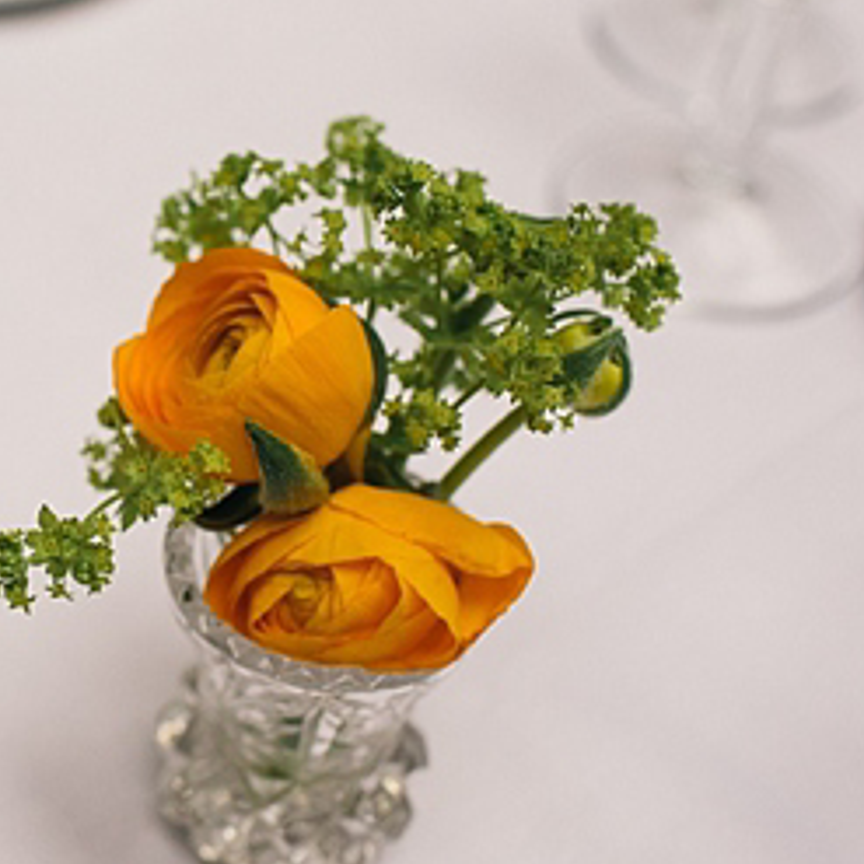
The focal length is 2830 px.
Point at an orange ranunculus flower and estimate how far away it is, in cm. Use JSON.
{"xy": [369, 582], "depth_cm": 49.7}
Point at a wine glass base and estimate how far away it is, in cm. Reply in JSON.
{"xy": [725, 222], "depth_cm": 70.8}
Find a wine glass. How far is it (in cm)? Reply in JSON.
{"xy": [690, 29], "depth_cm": 76.7}
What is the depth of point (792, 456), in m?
0.650
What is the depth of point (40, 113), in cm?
71.9
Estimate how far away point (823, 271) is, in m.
0.693
